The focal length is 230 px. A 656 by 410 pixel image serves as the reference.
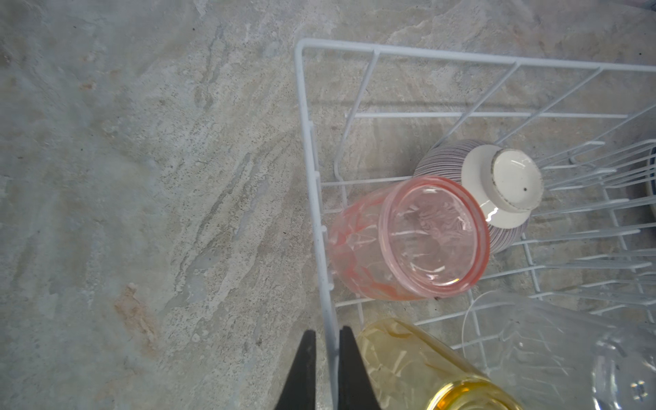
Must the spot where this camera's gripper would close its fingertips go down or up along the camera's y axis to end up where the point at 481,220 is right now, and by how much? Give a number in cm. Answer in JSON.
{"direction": "up", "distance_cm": 4.6}

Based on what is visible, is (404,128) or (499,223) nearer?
(499,223)

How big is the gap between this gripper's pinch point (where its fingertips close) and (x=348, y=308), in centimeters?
13.1

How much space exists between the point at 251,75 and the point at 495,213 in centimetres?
26.1

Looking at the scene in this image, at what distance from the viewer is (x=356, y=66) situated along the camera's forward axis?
276 millimetres

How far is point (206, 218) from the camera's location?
21.0 centimetres

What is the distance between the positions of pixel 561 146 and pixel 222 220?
443 millimetres

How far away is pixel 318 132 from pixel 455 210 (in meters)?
0.166

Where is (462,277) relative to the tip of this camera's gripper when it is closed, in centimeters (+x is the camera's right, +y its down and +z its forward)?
(7.1, -1.9, 2.1)

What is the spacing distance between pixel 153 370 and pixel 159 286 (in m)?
0.059

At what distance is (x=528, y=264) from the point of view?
0.878 ft

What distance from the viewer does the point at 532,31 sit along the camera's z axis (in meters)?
0.354

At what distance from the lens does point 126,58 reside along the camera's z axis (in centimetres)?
22.5

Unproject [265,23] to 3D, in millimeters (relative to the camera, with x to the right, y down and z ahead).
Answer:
(-65, -201, 264)

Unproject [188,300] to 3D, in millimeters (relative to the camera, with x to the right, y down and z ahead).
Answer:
(-113, 71, 194)

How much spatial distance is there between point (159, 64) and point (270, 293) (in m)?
0.239

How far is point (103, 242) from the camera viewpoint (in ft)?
0.625

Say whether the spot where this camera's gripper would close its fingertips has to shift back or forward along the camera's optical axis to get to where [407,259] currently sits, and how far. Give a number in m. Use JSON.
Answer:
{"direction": "forward", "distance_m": 0.021}

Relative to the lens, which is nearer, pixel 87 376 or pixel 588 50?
pixel 87 376

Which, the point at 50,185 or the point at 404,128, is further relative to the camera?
the point at 404,128

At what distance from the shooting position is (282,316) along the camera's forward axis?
205 mm

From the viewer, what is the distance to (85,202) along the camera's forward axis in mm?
194

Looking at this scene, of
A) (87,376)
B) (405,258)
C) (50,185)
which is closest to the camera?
(405,258)

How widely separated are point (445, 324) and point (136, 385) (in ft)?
0.898

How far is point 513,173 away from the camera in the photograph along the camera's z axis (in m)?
0.180

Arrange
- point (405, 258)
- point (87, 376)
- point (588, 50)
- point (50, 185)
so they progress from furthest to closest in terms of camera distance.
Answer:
point (588, 50)
point (50, 185)
point (87, 376)
point (405, 258)

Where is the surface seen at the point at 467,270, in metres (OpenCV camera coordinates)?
(0.073, 0.029, 0.117)
